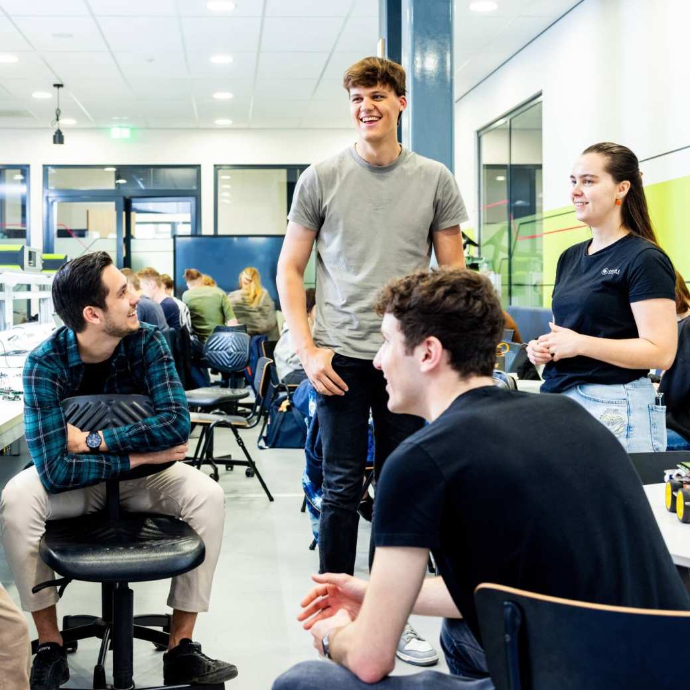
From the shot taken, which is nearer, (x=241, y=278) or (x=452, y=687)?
(x=452, y=687)

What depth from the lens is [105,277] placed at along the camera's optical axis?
2346mm

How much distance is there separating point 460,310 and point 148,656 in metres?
1.80

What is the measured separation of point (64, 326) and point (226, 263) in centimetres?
879

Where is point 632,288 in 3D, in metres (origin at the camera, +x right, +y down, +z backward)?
(0.75, -0.15, -2.22)

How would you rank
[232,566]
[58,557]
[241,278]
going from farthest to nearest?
1. [241,278]
2. [232,566]
3. [58,557]

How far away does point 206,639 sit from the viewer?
2725mm

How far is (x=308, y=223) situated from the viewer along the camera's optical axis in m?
2.47

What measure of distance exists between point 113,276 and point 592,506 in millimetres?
1647

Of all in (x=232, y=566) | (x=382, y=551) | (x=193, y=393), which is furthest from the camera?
(x=193, y=393)

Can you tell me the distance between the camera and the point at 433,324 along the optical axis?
4.21 feet

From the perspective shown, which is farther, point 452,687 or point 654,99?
point 654,99

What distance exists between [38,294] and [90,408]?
344cm

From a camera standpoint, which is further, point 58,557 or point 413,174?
point 413,174

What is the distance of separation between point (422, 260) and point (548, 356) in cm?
45

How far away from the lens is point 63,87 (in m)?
9.37

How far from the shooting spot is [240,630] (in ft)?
9.20

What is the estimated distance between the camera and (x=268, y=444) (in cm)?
505

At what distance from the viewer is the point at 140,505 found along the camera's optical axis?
7.93 feet

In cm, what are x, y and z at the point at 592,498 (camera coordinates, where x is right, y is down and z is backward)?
(32, 20, -110)

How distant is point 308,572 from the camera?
3414mm

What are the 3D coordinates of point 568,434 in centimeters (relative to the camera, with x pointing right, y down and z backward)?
(30, 12, -114)

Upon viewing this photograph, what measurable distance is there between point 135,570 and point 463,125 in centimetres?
923
